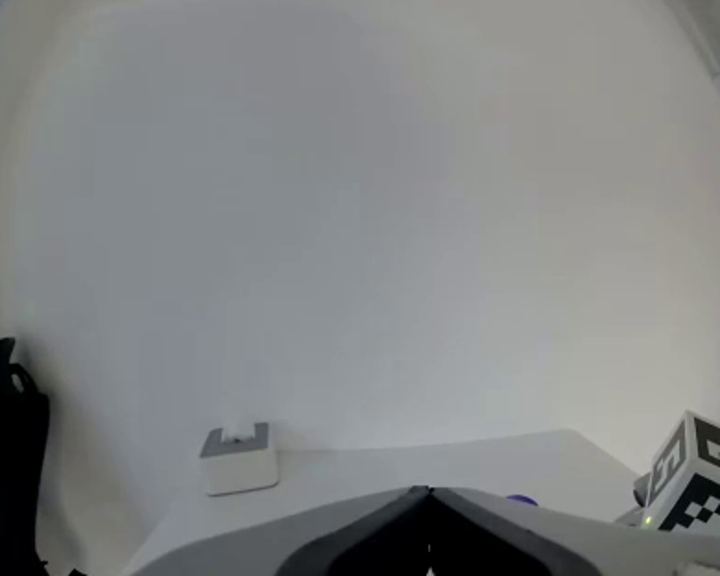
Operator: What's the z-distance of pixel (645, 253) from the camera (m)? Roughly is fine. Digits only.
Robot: 0.47
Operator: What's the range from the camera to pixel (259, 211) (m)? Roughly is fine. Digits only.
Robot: 0.53
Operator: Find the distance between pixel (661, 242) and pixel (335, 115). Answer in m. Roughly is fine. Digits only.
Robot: 0.81
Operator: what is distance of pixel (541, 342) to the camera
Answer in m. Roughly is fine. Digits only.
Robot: 0.48
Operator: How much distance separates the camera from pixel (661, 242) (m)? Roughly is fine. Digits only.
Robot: 0.47
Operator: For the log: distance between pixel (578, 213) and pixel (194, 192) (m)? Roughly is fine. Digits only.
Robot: 0.77
